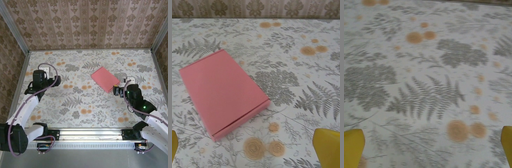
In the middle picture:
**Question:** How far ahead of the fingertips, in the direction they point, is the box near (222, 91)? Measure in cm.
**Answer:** ~19.0 centimetres

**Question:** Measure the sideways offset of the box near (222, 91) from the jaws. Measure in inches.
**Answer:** left: 1.8 inches

